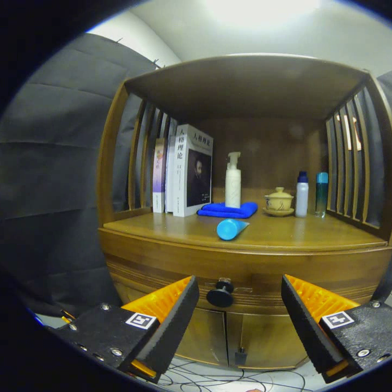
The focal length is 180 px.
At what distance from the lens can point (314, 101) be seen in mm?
336

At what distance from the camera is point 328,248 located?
0.187m

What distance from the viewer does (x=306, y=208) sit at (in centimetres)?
39.6

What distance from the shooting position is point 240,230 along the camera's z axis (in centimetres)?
28.4

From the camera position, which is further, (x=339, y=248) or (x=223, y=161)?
(x=223, y=161)

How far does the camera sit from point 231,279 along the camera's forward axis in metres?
0.230

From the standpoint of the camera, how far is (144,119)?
44.3 centimetres

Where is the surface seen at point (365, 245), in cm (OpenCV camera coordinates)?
(24.3, 8.5, 16.2)

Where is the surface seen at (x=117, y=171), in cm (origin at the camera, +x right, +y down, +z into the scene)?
(-43.7, -15.4, 90.3)

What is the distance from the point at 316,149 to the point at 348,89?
287mm

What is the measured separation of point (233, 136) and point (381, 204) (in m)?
0.513

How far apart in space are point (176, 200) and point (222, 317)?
1.074ft

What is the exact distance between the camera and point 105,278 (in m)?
0.853

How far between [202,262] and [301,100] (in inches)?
19.67

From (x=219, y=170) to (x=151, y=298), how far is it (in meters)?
0.542

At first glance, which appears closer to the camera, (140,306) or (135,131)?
(140,306)

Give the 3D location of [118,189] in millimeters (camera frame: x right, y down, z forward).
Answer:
(-430, -45, 915)

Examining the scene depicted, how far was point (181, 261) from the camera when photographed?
0.260 meters

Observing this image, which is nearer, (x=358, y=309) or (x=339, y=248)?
(x=358, y=309)

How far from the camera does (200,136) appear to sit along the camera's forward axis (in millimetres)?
499

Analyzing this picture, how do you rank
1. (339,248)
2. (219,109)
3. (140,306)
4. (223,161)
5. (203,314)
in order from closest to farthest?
(140,306)
(339,248)
(203,314)
(219,109)
(223,161)

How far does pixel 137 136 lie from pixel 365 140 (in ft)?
1.733

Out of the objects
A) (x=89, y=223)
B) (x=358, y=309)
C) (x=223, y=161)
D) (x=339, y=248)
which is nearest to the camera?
(x=358, y=309)
